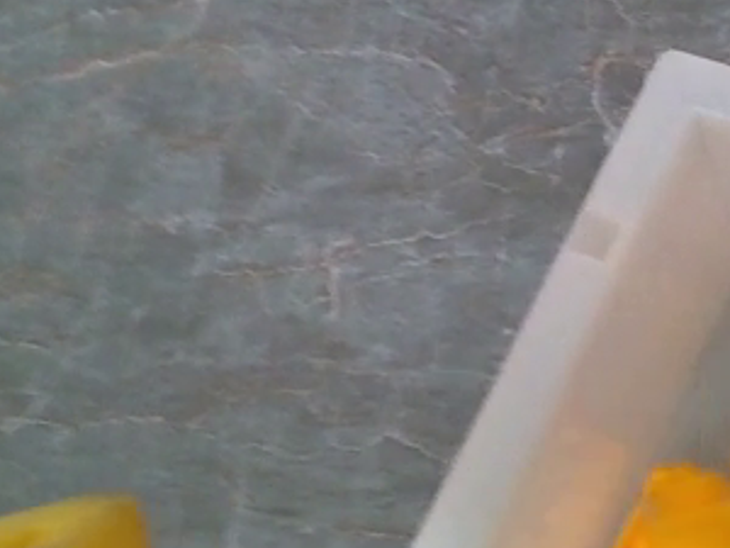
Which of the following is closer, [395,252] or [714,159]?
[714,159]

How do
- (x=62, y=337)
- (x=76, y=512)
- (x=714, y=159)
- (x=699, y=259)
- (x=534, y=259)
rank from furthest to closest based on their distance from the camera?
(x=62, y=337)
(x=534, y=259)
(x=699, y=259)
(x=714, y=159)
(x=76, y=512)

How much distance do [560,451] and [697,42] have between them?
0.435ft

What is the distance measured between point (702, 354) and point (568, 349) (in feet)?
0.25

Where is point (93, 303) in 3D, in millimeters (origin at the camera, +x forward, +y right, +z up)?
(299, -79, -8)

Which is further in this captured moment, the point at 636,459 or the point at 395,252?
the point at 395,252

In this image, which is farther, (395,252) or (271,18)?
(271,18)

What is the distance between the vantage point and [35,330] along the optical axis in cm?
30.6

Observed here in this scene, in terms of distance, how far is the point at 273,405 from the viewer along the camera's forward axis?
259 mm

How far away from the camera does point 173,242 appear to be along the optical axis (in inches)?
11.51

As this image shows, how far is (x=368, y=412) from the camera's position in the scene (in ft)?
0.81

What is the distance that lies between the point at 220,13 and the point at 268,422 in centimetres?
13.8

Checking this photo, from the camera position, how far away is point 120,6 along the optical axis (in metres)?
0.34

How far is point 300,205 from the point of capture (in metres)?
0.28

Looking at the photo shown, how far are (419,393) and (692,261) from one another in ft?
0.29

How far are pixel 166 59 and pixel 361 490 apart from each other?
15.9cm

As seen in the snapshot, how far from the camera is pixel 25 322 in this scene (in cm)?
30.9

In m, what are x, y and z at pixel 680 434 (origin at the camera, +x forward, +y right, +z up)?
(0.204, 0.069, -0.035)

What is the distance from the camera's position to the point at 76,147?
32.5 centimetres

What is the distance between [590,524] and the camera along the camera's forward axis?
7.00 inches

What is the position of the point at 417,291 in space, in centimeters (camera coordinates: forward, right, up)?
(25.0, 1.4, -0.4)

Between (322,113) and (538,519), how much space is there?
16.0 centimetres

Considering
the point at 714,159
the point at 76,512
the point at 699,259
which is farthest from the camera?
the point at 699,259
